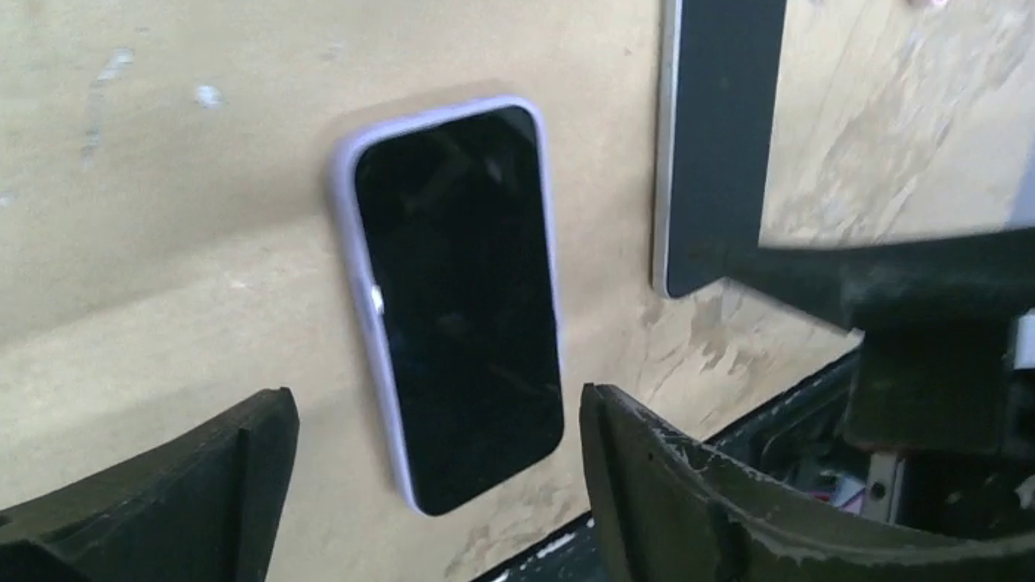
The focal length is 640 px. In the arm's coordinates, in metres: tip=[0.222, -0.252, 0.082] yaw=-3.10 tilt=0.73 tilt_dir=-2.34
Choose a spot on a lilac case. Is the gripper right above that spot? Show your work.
Lilac case: pixel (365, 294)
Spot straight below the gripper: (325, 304)
Error right in the image ≈ 0.009 m
Error up in the image ≈ 0.005 m
Image right, in the arm's axes = (cos(yaw), sin(yaw)) = (cos(-3.10), sin(-3.10)) = (-0.999, -0.042)
Image up, in the arm's axes = (-sin(yaw), cos(yaw)) = (0.042, -0.999)
Move = error right × image right + error up × image up = 0.009 × (-0.999, -0.042) + 0.005 × (0.042, -0.999) = (-0.009, -0.005) m
Goal = tip + move = (0.222, -0.252) + (-0.009, -0.005) = (0.213, -0.257) m
Length of the move = √((-0.009)² + (-0.005)²) = 0.010 m
Lined up (within 0.02 m)? 0.010 < 0.02, so yes
